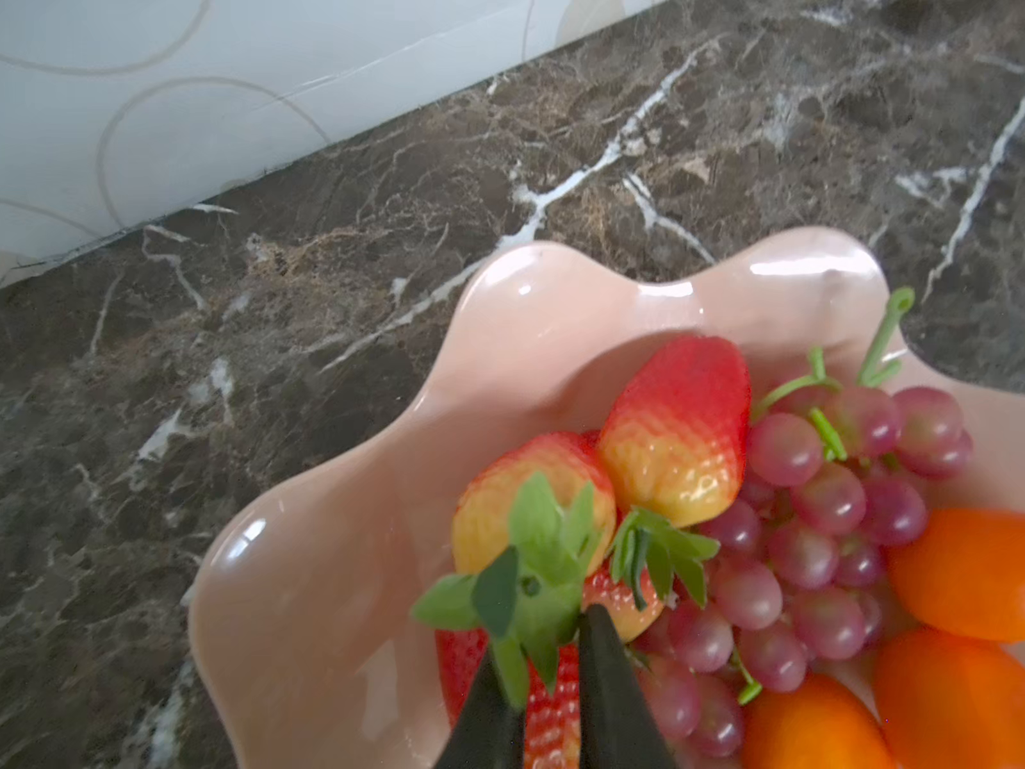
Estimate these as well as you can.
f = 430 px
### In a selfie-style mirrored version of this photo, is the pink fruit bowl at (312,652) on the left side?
No.

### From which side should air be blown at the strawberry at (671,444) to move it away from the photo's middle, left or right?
Left.

